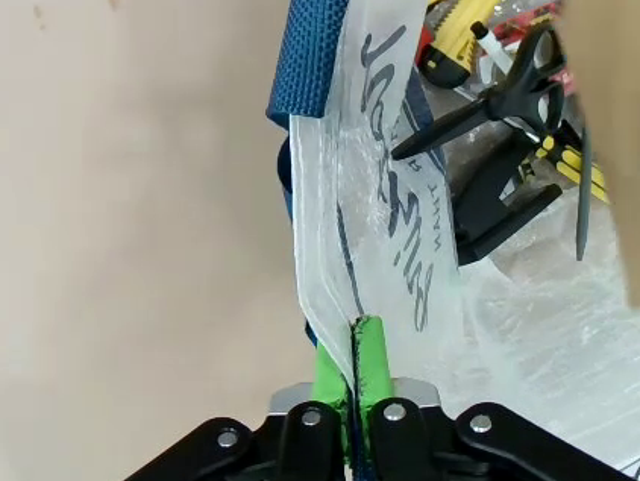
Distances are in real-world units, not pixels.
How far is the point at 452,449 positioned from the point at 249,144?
0.945ft

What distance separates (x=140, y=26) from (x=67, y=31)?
5.4cm

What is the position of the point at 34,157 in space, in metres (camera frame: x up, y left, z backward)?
(0.056, 0.204, -0.351)

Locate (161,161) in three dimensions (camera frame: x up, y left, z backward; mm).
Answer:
(52, 108, -358)

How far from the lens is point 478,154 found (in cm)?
30.5

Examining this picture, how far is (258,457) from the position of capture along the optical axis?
0.337 ft

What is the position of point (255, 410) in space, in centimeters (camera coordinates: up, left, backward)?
(-12.9, 5.0, -40.2)

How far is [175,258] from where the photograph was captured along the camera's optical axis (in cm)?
37.3

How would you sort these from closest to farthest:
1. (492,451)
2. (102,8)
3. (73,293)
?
(492,451)
(102,8)
(73,293)

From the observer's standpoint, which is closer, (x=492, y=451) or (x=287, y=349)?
(x=492, y=451)

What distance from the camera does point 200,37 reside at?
0.342m

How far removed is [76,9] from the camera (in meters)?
0.331

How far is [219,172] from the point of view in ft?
1.188

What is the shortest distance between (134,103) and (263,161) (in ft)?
0.318

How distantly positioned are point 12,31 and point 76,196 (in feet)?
0.425

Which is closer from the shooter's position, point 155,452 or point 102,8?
point 102,8

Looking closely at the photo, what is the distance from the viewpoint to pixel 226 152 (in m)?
0.359

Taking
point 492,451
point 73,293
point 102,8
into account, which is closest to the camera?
point 492,451

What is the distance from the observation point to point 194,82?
0.348 metres

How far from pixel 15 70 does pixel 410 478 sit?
375mm

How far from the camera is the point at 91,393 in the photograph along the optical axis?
0.391m

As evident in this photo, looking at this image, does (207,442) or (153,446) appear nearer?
(207,442)

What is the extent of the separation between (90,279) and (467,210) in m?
0.263
